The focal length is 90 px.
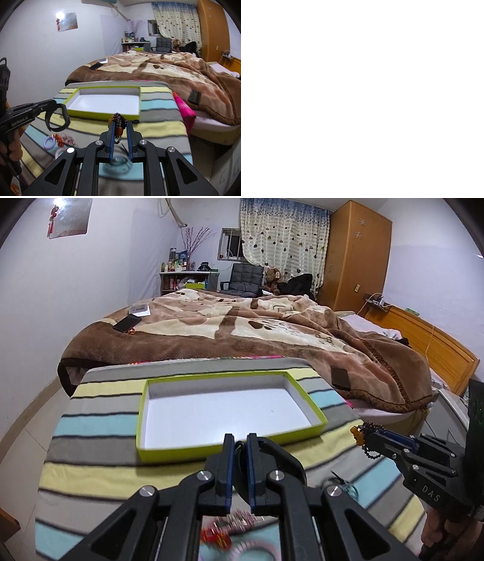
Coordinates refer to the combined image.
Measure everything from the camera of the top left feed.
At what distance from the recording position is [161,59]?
96.8 centimetres

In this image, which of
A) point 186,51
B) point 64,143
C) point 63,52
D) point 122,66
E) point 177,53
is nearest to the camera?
point 64,143

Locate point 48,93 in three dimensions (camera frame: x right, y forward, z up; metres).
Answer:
(-1.213, 1.233, 0.127)

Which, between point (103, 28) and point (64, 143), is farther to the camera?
point (103, 28)

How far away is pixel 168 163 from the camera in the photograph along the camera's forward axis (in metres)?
0.05

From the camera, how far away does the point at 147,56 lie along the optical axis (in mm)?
1218

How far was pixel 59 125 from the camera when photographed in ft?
0.86

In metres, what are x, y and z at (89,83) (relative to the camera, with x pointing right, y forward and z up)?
(-0.172, 0.499, 0.100)

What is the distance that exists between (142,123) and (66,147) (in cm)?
21.6

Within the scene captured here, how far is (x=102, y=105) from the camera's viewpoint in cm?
32.8

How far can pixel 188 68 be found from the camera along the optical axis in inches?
29.16

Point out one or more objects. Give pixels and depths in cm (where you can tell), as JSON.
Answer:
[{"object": "teal bangle", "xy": [119, 165]}, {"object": "purple coil ring", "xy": [49, 142]}, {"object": "tray", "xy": [102, 115], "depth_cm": 25.3}]

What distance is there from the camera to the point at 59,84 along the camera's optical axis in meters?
1.36

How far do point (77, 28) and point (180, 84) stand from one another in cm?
186.7

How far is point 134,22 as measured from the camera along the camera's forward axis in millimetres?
2028

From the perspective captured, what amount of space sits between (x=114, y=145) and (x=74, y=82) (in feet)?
2.74

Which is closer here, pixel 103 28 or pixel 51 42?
pixel 51 42

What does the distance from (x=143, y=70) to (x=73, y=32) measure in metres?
1.50
